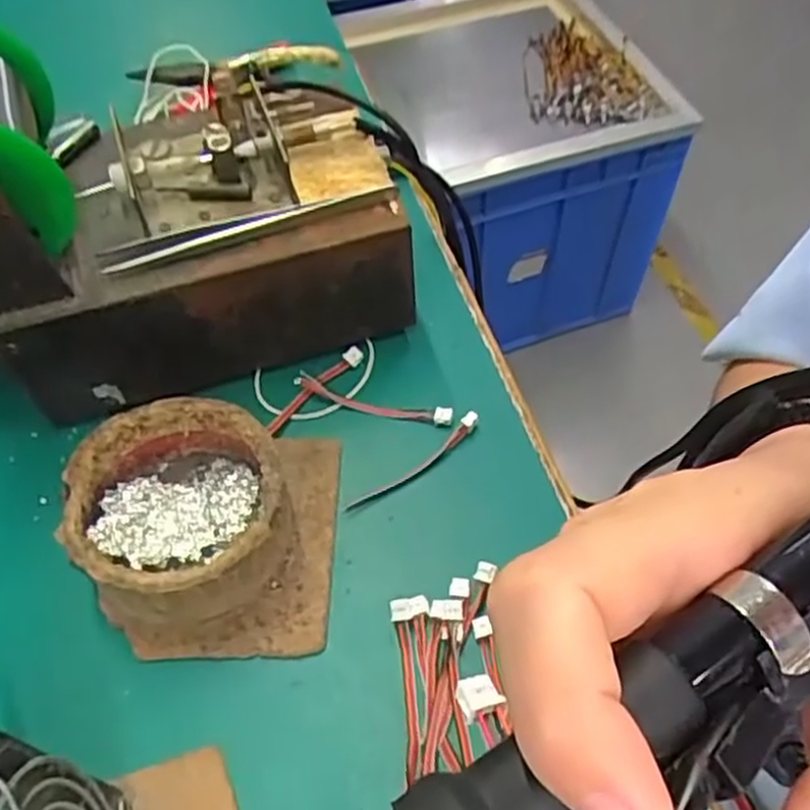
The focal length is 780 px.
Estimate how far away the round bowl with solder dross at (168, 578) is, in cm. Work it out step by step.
Endpoints: (60, 524), (292, 524)
True span ≈ 9.4 cm
Span in pixels = 292 - 60 = 232 px
Distance from the camera = focal length · true span / span in pixels = 780 · 9.4 / 232 = 31.6 cm
